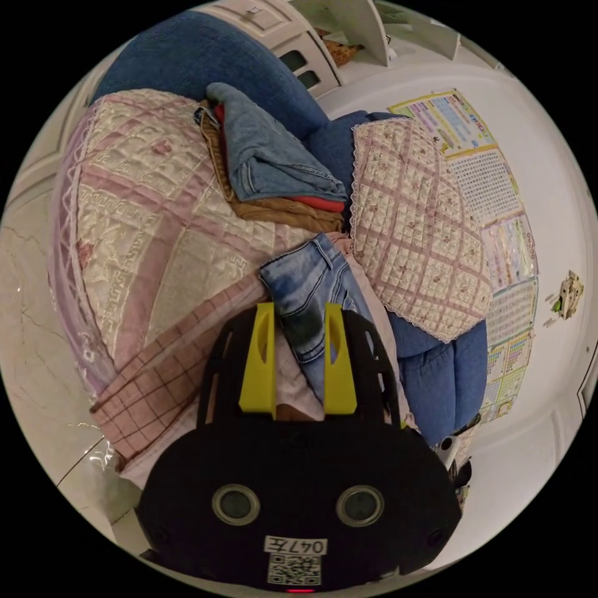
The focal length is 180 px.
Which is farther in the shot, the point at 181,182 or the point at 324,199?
the point at 324,199

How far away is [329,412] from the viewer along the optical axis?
61 mm

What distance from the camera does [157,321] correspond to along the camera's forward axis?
10.7 centimetres

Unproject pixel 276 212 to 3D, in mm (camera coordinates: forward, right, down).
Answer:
(273, -45, -155)

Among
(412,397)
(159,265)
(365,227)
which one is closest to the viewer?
(159,265)

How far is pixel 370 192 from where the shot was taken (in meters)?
0.468

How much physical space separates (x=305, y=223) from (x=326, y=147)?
0.372 m

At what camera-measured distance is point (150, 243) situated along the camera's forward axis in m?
0.110

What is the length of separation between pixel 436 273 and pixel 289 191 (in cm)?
55.5

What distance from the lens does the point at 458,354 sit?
25.08 inches

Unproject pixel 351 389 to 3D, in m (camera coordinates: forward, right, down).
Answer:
(0.067, 0.020, 0.036)

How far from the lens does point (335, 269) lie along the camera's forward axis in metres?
0.334

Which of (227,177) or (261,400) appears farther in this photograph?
(227,177)

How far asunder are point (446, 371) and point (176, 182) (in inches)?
42.74

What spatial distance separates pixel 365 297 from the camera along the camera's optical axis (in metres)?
0.484

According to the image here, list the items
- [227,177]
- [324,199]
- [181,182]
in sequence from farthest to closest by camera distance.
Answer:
[324,199] > [227,177] > [181,182]

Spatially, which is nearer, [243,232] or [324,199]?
[243,232]

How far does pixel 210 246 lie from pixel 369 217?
1.641 ft

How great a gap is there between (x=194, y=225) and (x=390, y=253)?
1.802 ft

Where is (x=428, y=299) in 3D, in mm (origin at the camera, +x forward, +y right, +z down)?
(539, 454, -15)

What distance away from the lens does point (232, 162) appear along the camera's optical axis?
0.543ft

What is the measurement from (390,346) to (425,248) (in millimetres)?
371

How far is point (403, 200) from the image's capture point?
469 millimetres
